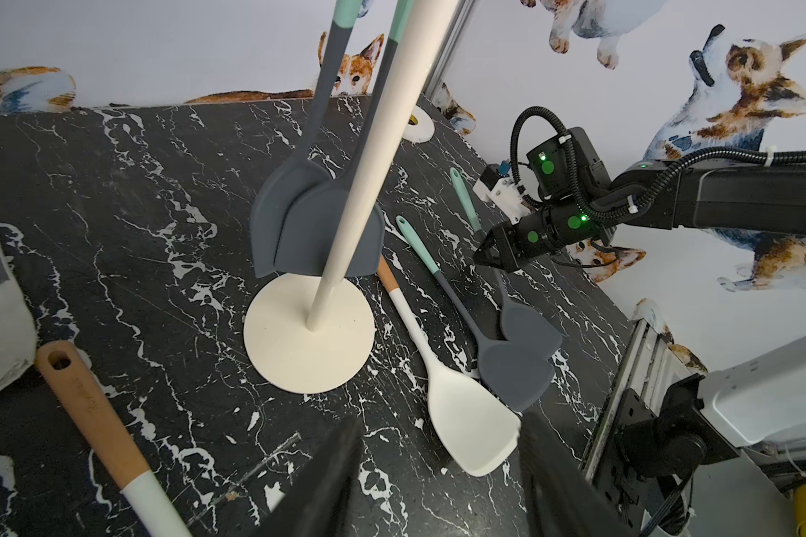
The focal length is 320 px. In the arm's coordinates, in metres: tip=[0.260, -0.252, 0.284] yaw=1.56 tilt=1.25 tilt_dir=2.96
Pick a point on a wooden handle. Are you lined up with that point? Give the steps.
Wooden handle: at (59, 361)
Where the gripper would land if lowered straight down: (297, 515)
Error right in the image ~ -0.206 m
Error up in the image ~ 0.083 m
Image right, in the arm's axes = (cos(yaw), sin(yaw)) = (cos(1.56), sin(1.56)) = (0.011, 1.000)
Image up, in the arm's axes = (-sin(yaw), cos(yaw)) = (-1.000, 0.011)
Move = error right * image right + error up * image up = -0.206 * (0.011, 1.000) + 0.083 * (-1.000, 0.011) = (-0.085, -0.205) m
New position = tip + move = (0.260, -0.252) + (-0.085, -0.205) = (0.175, -0.457) m
Length of the move = sqrt((-0.085)**2 + (-0.205)**2) = 0.222 m
Lined up (within 0.02 m)? 0.222 >= 0.02, so no
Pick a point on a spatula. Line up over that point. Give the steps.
Spatula: at (518, 376)
Where the gripper would land if lowered straight down: (297, 515)
Error right in the image ~ 0.257 m
Error up in the image ~ 0.156 m
Image right, in the arm's axes = (cos(yaw), sin(yaw)) = (cos(1.56), sin(1.56)) = (0.011, 1.000)
Image up, in the arm's axes = (-sin(yaw), cos(yaw)) = (-1.000, 0.011)
Move = error right * image right + error up * image up = 0.257 * (0.011, 1.000) + 0.156 * (-1.000, 0.011) = (-0.153, 0.259) m
New position = tip + move = (0.260, -0.252) + (-0.153, 0.259) = (0.107, 0.007) m
Length of the move = sqrt((-0.153)**2 + 0.259**2) = 0.301 m
Lined up before moving (within 0.02 m)? 0.301 >= 0.02, so no
